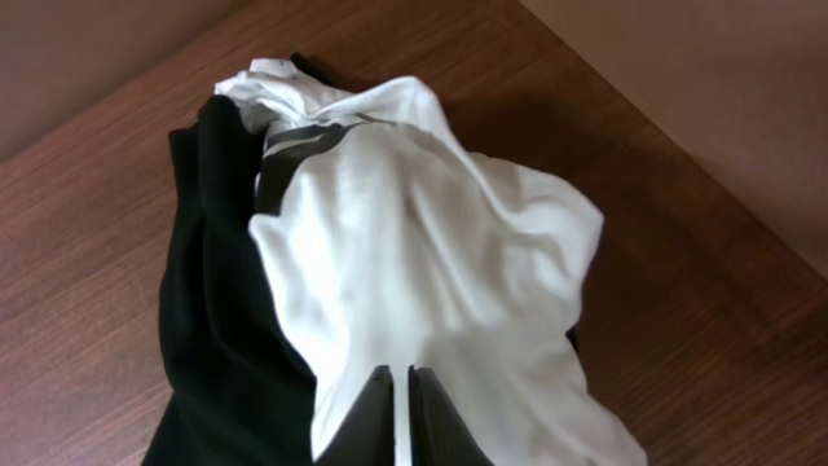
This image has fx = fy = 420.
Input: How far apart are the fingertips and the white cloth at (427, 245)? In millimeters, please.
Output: 64 mm
